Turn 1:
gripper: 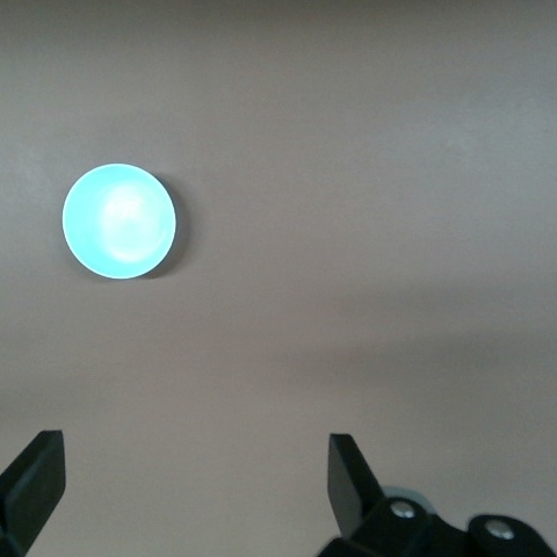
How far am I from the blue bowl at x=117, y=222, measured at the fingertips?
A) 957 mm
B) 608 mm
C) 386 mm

C) 386 mm

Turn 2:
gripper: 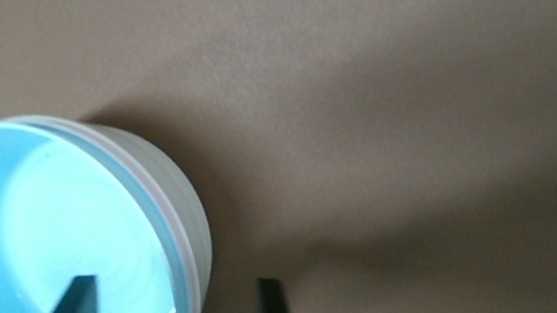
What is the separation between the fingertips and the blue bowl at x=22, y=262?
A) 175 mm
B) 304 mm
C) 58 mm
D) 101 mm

D) 101 mm

